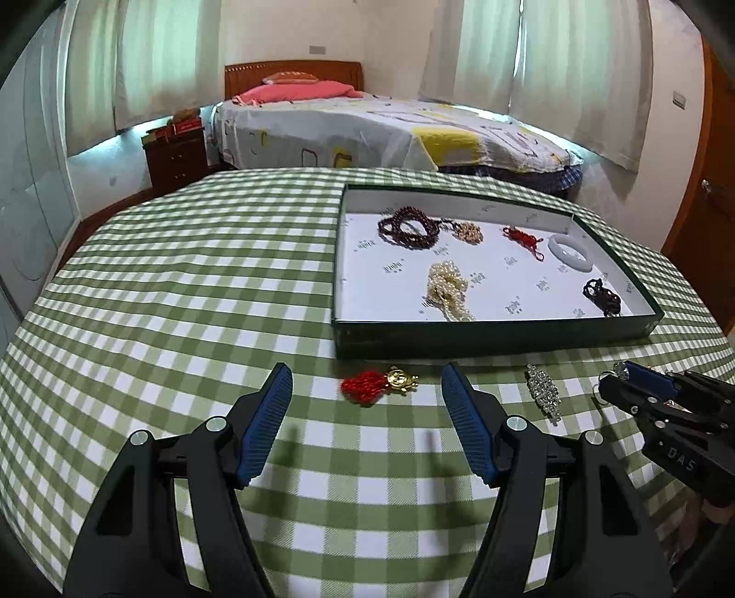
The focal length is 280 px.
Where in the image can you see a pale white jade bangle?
(570, 252)

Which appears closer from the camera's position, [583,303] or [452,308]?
[452,308]

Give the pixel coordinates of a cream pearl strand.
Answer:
[448, 290]

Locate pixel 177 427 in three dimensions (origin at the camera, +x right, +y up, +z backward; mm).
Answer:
(-110, -75, -124)

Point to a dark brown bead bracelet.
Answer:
[603, 295]

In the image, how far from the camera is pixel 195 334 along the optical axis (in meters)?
0.17

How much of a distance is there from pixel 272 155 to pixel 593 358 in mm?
1155

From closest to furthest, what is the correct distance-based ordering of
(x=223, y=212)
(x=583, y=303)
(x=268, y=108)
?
1. (x=583, y=303)
2. (x=223, y=212)
3. (x=268, y=108)

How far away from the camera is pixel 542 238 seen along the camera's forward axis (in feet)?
1.03

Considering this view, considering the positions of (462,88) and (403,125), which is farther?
(462,88)

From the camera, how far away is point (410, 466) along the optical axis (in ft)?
0.40

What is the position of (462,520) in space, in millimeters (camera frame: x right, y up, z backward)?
(46, -107, -100)

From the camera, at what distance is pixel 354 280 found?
0.737 ft

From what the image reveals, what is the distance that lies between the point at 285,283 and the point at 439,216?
20.0 centimetres

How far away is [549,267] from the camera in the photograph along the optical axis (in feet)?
0.86

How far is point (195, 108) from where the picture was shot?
1415 mm

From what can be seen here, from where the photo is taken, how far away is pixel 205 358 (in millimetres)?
162

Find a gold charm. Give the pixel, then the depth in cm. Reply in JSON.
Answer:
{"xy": [399, 379], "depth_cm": 15.7}

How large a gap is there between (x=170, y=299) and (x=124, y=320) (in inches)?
2.01

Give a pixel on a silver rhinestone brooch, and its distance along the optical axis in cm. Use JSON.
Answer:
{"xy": [545, 391], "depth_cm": 14.8}

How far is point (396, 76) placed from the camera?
194.9 cm

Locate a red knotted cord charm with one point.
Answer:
(524, 239)

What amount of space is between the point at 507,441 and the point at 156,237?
0.39 metres
